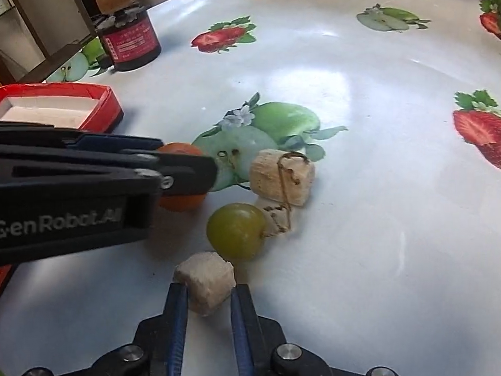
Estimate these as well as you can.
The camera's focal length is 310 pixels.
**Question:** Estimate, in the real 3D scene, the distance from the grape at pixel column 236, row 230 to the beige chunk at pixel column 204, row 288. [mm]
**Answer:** 30

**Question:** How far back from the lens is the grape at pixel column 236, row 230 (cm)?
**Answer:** 13.4

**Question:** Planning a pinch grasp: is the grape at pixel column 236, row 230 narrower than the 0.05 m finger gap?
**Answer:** Yes

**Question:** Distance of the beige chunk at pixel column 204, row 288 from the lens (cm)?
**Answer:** 11.8

